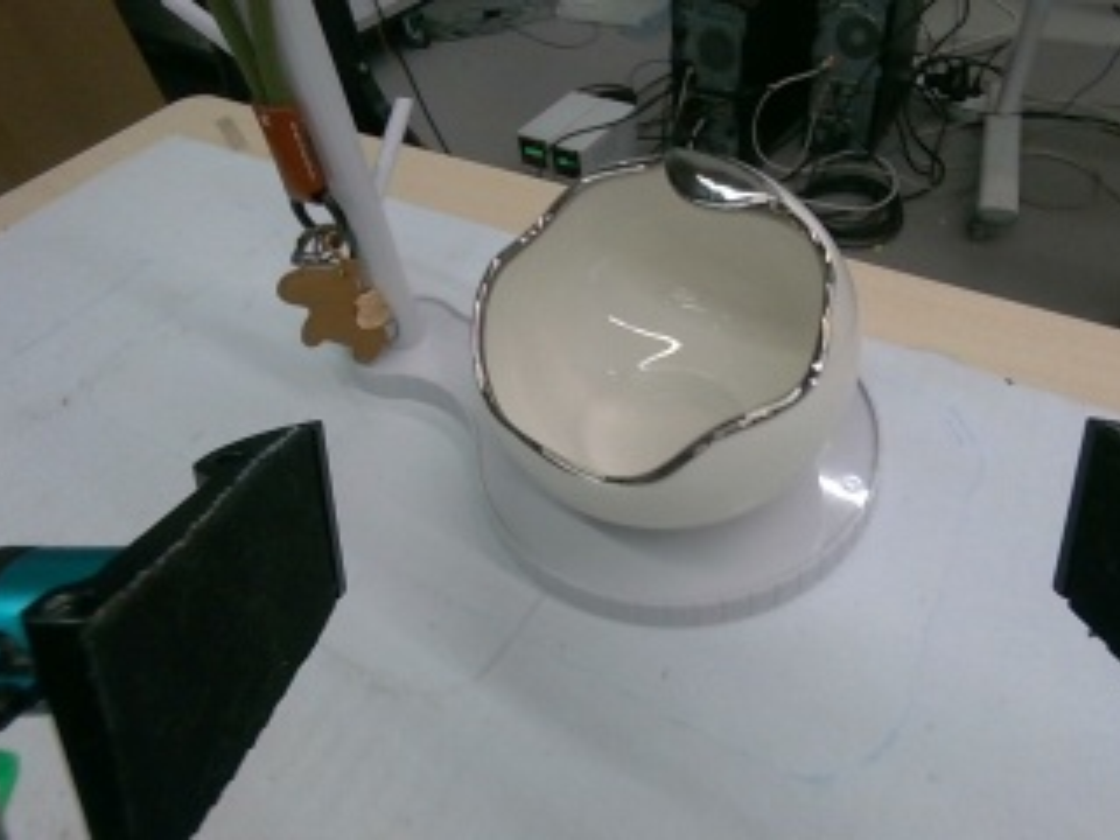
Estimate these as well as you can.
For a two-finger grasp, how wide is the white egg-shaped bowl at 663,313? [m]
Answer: 0.123m
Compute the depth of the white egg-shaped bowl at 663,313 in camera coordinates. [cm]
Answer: 31.2cm
